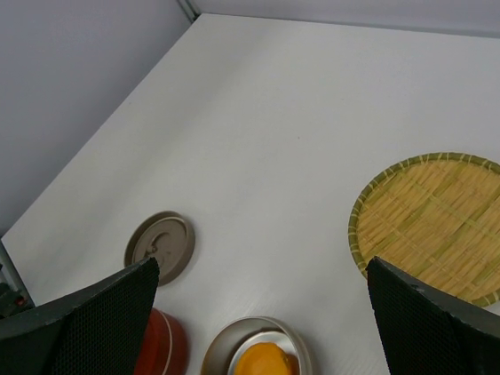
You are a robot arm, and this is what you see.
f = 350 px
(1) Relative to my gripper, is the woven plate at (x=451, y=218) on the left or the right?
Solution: right
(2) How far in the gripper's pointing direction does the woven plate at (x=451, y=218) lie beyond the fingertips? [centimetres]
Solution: approximately 14.7 centimetres
